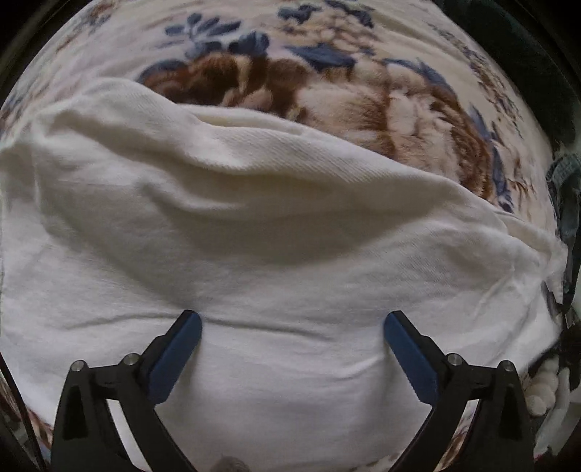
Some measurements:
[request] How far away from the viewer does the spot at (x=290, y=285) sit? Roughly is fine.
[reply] Approximately 11 centimeters.
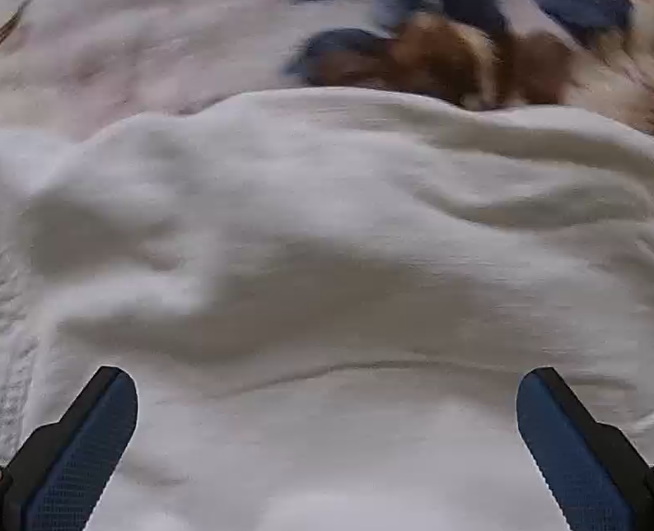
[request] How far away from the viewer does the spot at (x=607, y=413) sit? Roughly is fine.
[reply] Approximately 16 centimeters.
